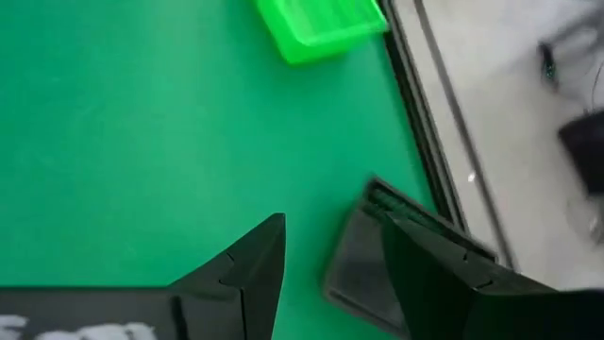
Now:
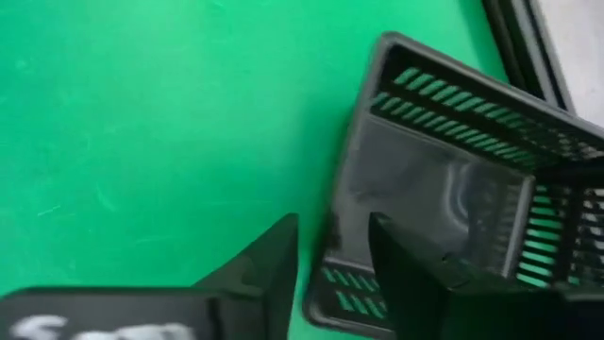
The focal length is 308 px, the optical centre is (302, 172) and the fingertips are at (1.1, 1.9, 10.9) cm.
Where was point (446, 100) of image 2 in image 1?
[402, 211]
